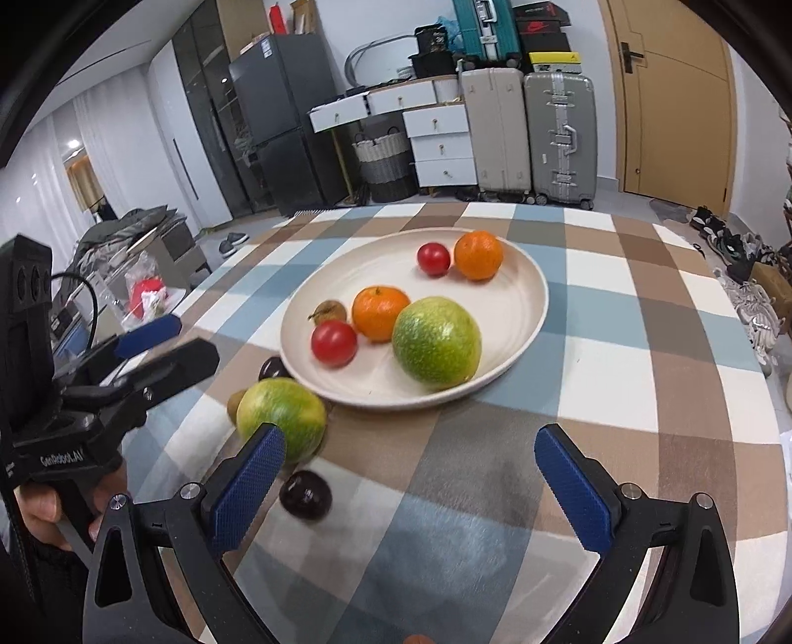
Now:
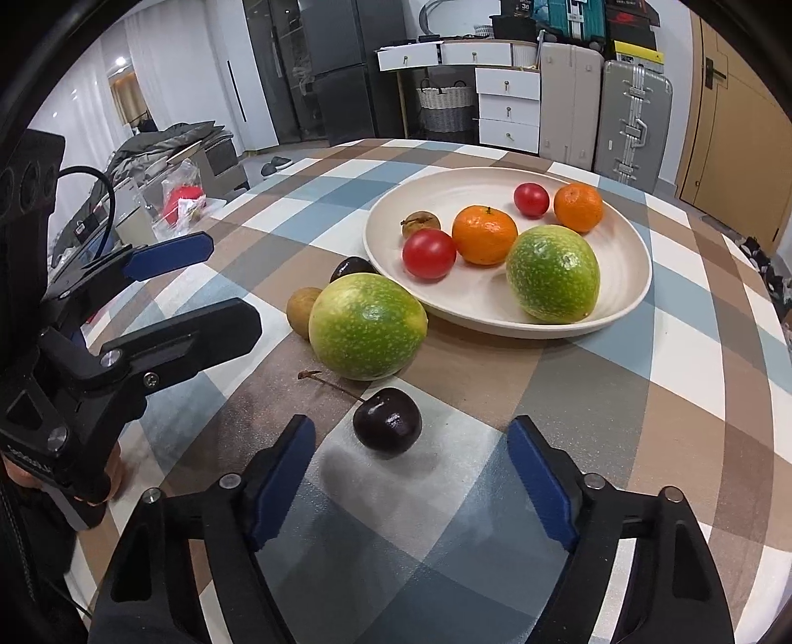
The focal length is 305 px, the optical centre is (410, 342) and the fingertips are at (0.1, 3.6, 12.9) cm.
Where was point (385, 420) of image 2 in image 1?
[301, 495]
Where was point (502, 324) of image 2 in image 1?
[390, 402]
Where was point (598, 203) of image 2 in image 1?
[495, 247]
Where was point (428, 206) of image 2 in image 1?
[341, 287]
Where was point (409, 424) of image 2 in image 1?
[320, 497]
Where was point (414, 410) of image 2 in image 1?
[324, 485]
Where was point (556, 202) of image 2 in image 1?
[455, 257]
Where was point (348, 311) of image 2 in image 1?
[256, 417]
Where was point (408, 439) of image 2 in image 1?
[322, 508]
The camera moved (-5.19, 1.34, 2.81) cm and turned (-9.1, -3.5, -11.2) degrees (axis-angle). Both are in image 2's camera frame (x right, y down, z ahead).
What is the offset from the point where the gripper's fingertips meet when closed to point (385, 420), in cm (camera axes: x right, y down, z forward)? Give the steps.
Same point in image 1: (301, 495)
Lens distortion: too large to triangulate
Depth by eye ≈ 12.4 cm
Right of the camera = (x - centre x) * depth / focal length = (385 - 410) * 12.4 / 305 = -1.0 cm
Down from the camera = (y - centre y) * depth / focal length = (420 - 342) * 12.4 / 305 = 3.2 cm
Offset = (right, down, depth) - fingertips = (-1.0, 3.2, 12.4) - (0.1, 3.6, 12.9) = (-1.1, -0.4, -0.5) cm
Would the fingertips close on that exact spot? yes
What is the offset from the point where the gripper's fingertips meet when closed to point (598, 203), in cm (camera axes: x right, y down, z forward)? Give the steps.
Same point in image 1: (495, 247)
Lens distortion: too large to triangulate
Depth by eye ≈ 20.0 cm
Right of the camera ≈ 15.7 cm
Down from the camera ≈ -11.7 cm
Offset = (right, down, depth) - fingertips = (15.7, -11.7, 20.0) - (0.1, 3.6, 12.9) = (15.6, -15.3, 7.1) cm
Would the fingertips close on that exact spot? no
